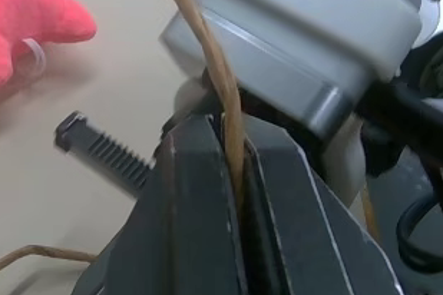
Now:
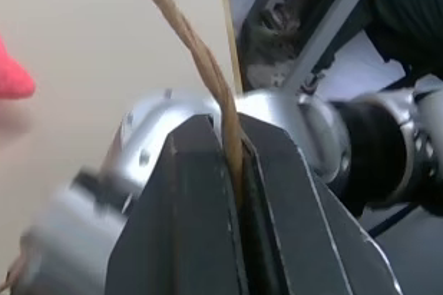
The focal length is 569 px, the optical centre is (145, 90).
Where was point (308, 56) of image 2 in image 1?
hidden
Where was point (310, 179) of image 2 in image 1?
on the gripper
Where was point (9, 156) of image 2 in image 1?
[66, 108]
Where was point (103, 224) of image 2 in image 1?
hidden
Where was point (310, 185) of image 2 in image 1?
on the gripper
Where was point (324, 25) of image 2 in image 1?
out of view
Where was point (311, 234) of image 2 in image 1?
on the gripper
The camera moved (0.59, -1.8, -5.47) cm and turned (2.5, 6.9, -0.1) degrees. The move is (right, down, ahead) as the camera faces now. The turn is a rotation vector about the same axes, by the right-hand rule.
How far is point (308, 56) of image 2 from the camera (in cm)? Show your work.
Match in image 1: hidden, so can't triangulate
Estimated depth ~ 125.6 cm
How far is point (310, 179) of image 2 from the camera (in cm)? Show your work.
Match in image 1: it moves with the camera, so can't triangulate
Estimated depth ~ 7.4 cm
